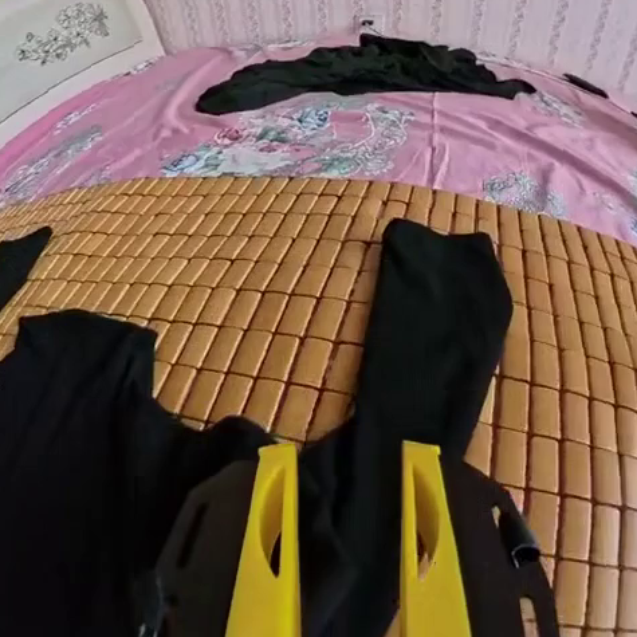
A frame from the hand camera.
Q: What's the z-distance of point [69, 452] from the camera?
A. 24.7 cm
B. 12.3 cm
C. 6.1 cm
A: A
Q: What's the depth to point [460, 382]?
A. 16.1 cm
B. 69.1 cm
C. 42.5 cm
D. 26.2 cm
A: D
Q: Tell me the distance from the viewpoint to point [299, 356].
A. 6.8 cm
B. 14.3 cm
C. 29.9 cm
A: C
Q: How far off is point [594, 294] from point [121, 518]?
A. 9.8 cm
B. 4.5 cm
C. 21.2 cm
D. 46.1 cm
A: D
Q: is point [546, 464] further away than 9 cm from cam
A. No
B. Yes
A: B
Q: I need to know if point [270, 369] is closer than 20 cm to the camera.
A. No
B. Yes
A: A
